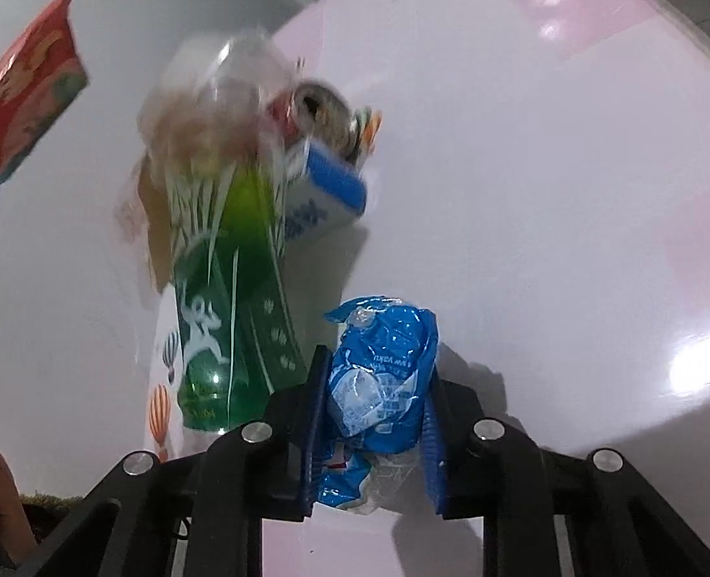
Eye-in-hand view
- What's the distance from my viewpoint to the surface at (461,481) in millimeters?
- 67mm
- 400mm: is the surface at (188,338) farther than that from the camera?
- no
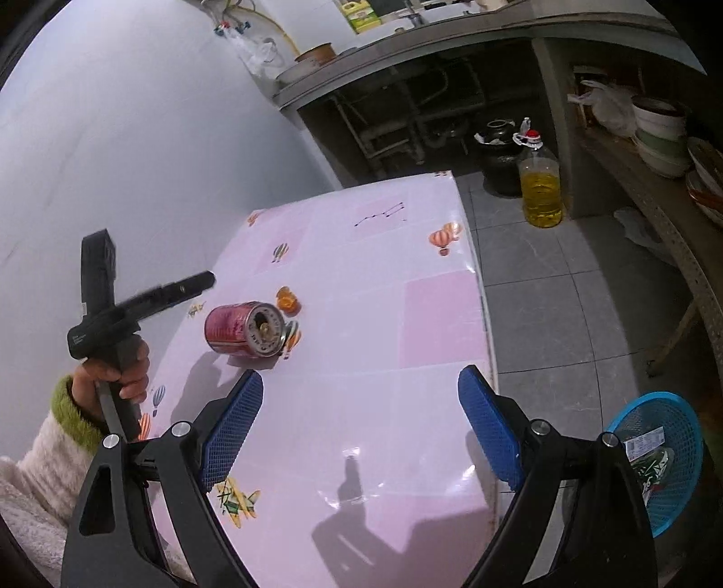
- What's the distance from my viewpoint to the surface at (316,329) in millimeters?
- 301mm
- 770mm: is the surface at (158,223) farther than that from the camera?
- no
